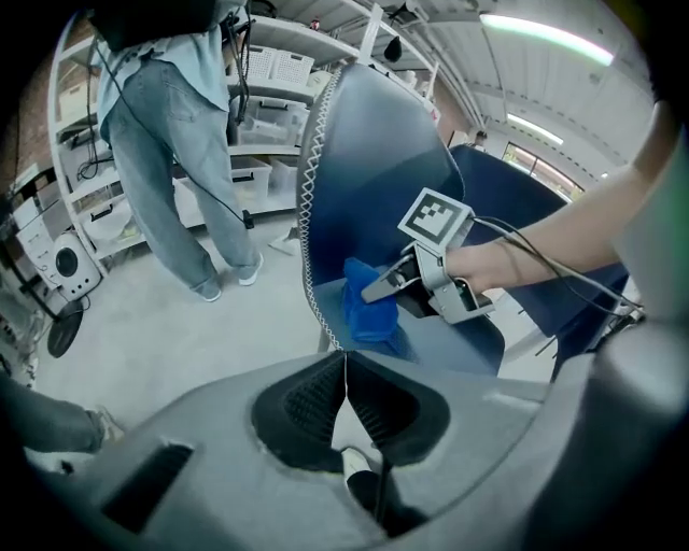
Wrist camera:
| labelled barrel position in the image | Not in this picture |
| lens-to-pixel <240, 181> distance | 32 inches |
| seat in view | YES |
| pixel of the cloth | <373, 304> |
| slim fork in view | NO |
